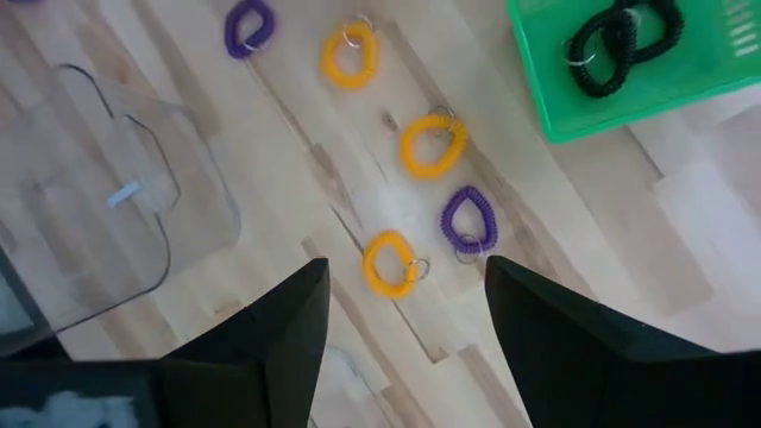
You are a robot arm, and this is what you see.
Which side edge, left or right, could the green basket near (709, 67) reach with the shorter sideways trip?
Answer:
Right
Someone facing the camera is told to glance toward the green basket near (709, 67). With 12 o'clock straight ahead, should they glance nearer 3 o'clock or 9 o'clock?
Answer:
9 o'clock
